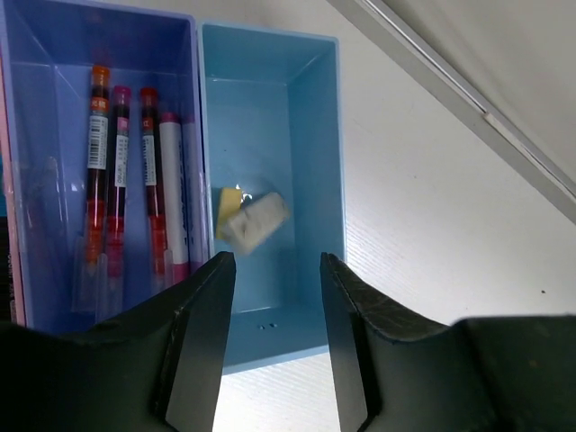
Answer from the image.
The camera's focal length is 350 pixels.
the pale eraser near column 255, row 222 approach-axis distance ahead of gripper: 6 cm
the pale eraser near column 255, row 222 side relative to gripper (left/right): Left
